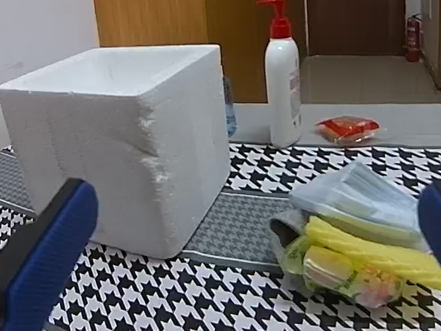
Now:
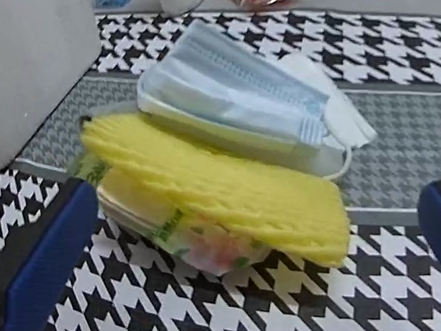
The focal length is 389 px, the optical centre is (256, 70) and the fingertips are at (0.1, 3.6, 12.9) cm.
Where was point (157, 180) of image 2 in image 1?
[354, 249]
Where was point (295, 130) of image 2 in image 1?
[411, 224]
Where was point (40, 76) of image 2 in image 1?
[202, 190]
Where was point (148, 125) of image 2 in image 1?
[327, 223]
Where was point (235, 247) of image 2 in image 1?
[387, 289]
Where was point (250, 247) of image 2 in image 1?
[394, 289]
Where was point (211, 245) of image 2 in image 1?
[373, 289]
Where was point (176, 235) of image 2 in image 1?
[354, 284]
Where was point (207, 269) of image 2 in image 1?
[369, 305]
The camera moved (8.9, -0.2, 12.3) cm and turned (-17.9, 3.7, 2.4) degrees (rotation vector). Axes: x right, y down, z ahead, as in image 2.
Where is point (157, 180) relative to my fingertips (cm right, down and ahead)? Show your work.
Same point in image 1: (354, 249)
Lens distortion: too large to triangulate
Depth: about 14.5 cm
Right of the camera: about -3.9 cm
Down from the camera: about 4.3 cm
Offset = (right, down, depth) - fingertips = (-3.9, 4.3, 14.5) - (0.1, 3.6, 12.9) = (-4.0, 0.7, 1.6) cm
Would the fingertips close on that exact spot? maybe
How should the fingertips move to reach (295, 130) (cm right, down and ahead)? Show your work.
Same point in image 1: (411, 224)
Lens distortion: too large to triangulate
Depth: about 18.3 cm
Right of the camera = (x - centre x) * depth / focal length = (295 - 256) * 18.3 / 389 = 1.8 cm
Down from the camera = (y - centre y) * depth / focal length = (130 - 70) * 18.3 / 389 = 2.8 cm
Offset = (right, down, depth) - fingertips = (1.8, 2.8, 18.3) - (0.1, 3.6, 12.9) = (1.7, -0.8, 5.4) cm
Would the fingertips close on that exact spot? no
